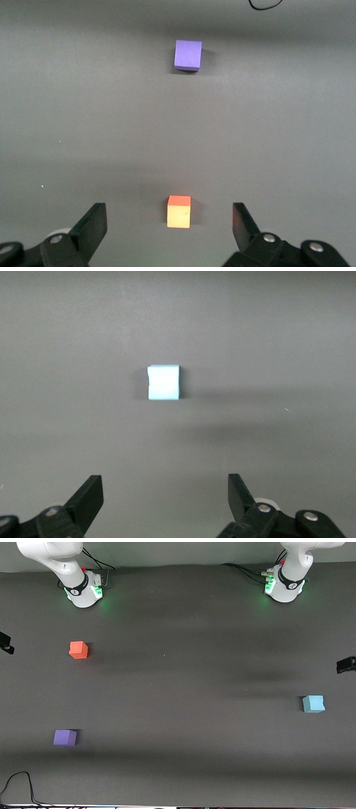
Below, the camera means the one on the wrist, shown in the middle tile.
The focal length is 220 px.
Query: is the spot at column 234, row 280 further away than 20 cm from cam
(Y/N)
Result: Y
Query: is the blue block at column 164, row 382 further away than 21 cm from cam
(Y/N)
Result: Y
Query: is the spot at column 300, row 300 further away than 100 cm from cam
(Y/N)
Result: N
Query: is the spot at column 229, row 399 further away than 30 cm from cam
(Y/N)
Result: Y
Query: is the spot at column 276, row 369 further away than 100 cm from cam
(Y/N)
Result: N
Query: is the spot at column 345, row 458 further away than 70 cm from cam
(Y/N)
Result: N
